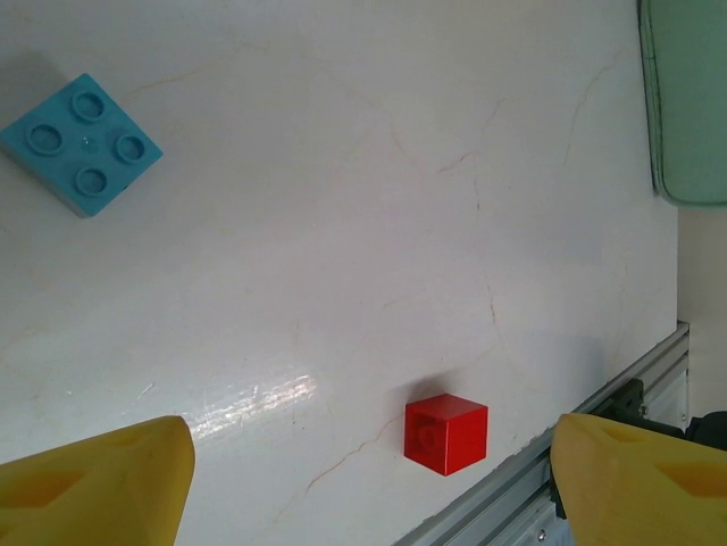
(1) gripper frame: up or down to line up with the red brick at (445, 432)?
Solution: down
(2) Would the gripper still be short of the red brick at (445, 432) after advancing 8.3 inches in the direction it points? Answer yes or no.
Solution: no
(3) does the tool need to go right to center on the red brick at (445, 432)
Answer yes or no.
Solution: yes
